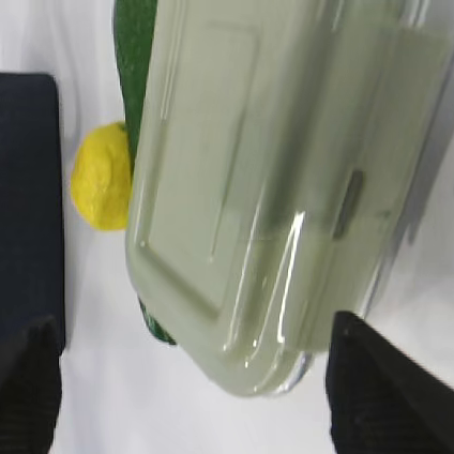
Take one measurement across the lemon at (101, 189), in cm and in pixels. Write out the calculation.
Physical span ~ 5.8 cm
Opposite edges: (101, 127), (101, 229)
Apparent span = 229 - 127 = 102 px
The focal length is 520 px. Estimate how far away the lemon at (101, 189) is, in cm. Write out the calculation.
Depth = focal length * physical span / apparent span = 520 * 5.8 / 102 = 29.6 cm
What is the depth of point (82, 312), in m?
0.406
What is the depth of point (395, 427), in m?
0.085
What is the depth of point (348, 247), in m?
0.134
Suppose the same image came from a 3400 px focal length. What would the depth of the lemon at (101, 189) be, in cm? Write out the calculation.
Depth = focal length * physical span / apparent span = 3400 * 5.8 / 102 = 193.3 cm
